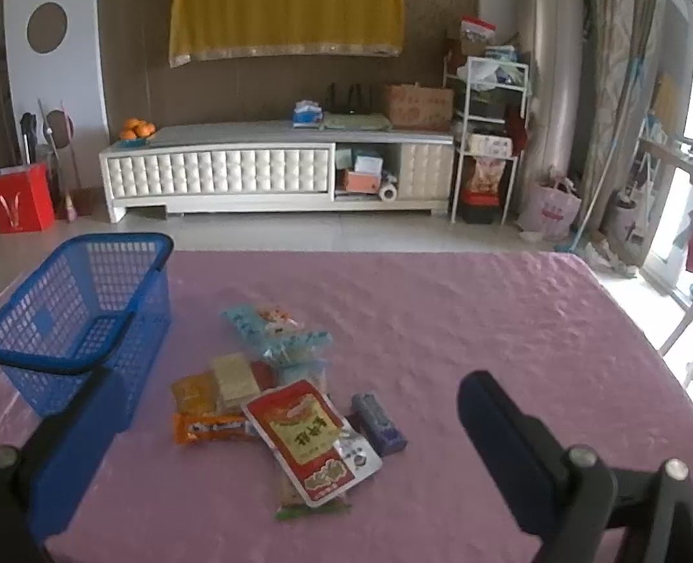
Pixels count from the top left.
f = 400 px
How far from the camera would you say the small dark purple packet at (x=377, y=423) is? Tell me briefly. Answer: It's 394 mm away.
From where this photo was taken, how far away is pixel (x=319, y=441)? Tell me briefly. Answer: About 359 mm from the camera.
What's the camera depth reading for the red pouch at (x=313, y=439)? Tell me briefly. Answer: About 360 mm from the camera.
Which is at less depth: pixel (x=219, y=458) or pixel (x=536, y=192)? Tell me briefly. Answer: Pixel (x=219, y=458).
